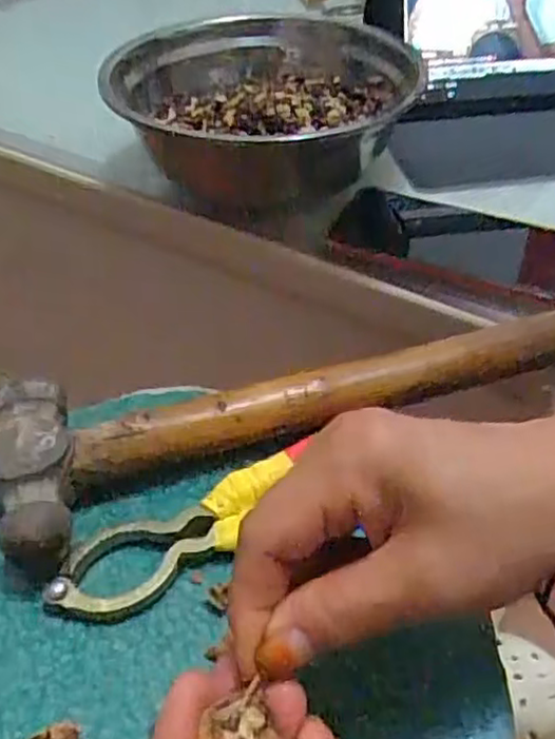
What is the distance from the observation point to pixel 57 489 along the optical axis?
1.032 ft

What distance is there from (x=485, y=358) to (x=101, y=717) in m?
0.24

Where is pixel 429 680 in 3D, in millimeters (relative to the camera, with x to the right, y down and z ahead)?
(55, 112, 263)

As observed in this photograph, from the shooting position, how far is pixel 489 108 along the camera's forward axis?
0.59m

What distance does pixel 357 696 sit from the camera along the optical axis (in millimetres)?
263

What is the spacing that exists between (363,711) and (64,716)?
11.0 centimetres

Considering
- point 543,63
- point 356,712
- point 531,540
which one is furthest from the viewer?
point 543,63

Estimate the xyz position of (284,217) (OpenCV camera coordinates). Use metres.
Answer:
(0.005, -0.109, 0.513)

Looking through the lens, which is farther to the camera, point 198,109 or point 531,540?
point 198,109

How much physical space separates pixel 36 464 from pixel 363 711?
0.543ft

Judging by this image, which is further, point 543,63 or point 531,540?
point 543,63

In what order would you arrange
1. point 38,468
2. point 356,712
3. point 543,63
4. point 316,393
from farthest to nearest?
point 543,63 > point 316,393 > point 38,468 > point 356,712

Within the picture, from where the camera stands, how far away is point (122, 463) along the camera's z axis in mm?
330

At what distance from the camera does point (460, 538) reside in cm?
21.4

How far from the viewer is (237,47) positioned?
0.58 m

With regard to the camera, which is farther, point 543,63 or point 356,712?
point 543,63

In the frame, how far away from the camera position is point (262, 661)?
0.23m

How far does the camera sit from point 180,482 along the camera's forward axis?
0.35m

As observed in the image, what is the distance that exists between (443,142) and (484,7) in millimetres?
115

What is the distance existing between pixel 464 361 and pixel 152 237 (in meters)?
0.28

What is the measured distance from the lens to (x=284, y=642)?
22.5 centimetres

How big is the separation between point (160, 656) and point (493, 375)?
0.689 feet

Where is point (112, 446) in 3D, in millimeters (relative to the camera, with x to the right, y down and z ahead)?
(-74, 35, 330)
